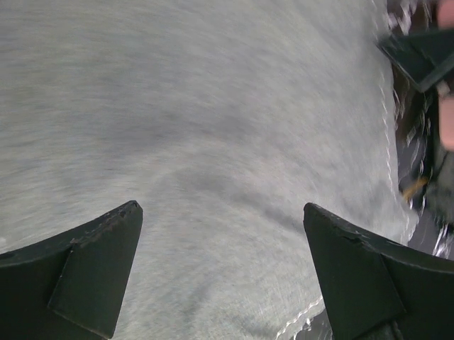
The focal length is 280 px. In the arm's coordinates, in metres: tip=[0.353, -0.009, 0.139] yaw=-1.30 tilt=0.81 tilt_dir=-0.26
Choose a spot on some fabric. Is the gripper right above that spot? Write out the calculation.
Fabric: at (225, 115)
Going straight down, the gripper lands at: (163, 169)
Gap right in the image ≈ 0.064 m
Gap up in the image ≈ 0.051 m
Image right, in the arm's axes = (cos(yaw), sin(yaw)) = (cos(-1.30), sin(-1.30)) = (0.267, -0.964)
Image up, in the arm's axes = (-sin(yaw), cos(yaw)) = (0.964, 0.267)
Move = gap right × image right + gap up × image up = 0.064 × (0.267, -0.964) + 0.051 × (0.964, 0.267) = (0.066, -0.048) m
Target = tip + move = (0.353, -0.009) + (0.066, -0.048) = (0.419, -0.057) m
Distance to move = √(0.066² + (-0.048)²) = 0.082 m
Lined up (within 0.02 m)? 0.082 ≥ 0.02, so no
